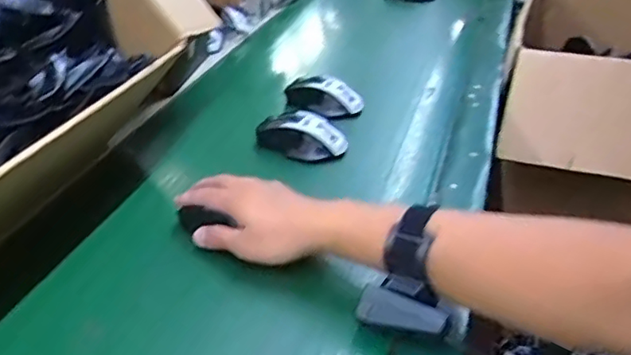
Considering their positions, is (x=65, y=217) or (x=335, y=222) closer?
(x=335, y=222)

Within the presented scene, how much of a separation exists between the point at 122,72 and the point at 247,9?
0.66 meters

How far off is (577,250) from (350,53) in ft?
4.22

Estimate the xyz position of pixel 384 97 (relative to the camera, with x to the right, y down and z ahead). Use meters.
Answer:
(0.176, -0.211, 1.637)

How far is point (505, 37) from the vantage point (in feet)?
3.68

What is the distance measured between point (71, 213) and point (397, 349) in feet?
1.54

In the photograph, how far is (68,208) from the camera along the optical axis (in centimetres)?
73.5

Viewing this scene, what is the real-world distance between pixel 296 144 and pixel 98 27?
27.6cm

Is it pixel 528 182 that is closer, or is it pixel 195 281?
pixel 195 281

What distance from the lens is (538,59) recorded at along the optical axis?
0.93 metres

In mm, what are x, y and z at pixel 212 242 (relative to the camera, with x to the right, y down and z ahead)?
(-101, 63, 564)

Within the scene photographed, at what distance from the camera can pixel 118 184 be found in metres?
0.76

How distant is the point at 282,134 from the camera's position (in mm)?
736

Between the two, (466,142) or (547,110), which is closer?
(466,142)

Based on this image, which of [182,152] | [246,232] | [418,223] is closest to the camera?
[418,223]

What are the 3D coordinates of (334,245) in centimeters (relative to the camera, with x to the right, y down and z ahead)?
(1.4, 5.8, 50.6)

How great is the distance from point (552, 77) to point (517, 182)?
16.0 centimetres

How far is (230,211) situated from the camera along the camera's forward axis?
553mm

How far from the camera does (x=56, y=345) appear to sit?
1.790ft

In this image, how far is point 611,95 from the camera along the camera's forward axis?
899mm

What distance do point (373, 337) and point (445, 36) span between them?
108.5 cm

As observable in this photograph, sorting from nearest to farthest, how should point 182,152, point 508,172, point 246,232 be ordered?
point 246,232, point 508,172, point 182,152

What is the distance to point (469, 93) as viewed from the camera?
0.93 m
